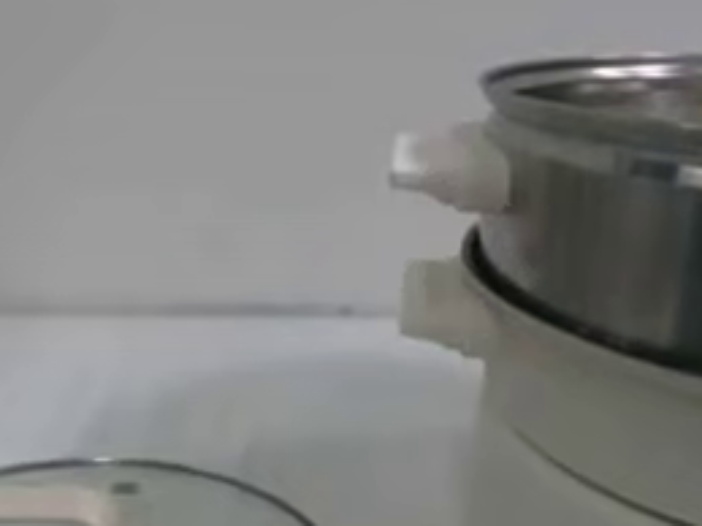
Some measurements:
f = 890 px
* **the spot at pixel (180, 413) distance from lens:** 57 cm
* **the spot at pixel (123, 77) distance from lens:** 69 cm
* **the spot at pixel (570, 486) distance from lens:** 33 cm
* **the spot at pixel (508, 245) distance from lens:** 35 cm
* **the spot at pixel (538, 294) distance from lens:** 33 cm
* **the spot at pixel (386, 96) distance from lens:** 70 cm
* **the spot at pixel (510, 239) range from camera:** 34 cm
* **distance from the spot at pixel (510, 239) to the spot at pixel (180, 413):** 30 cm
